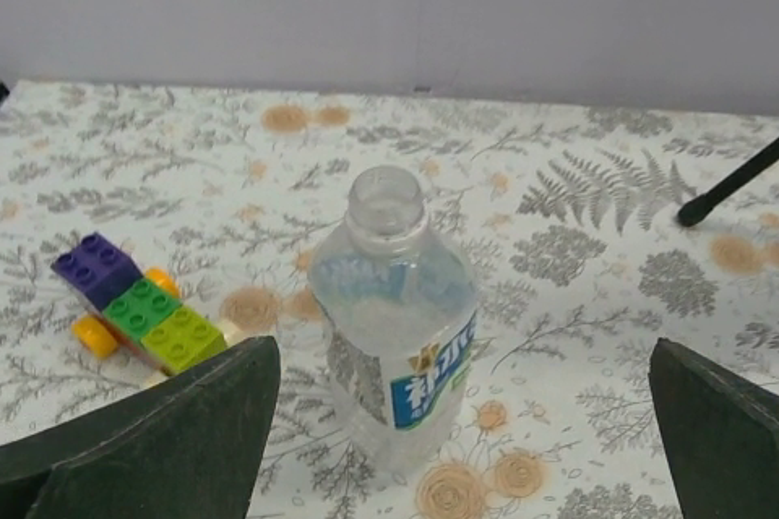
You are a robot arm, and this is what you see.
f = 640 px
To keep clear of the toy block @ <96, 268>, which way should the gripper head, right or left, from the camera's view?
right
Which direction, left or right, would a camera pan that heads away from the toy block @ <96, 268>?
right
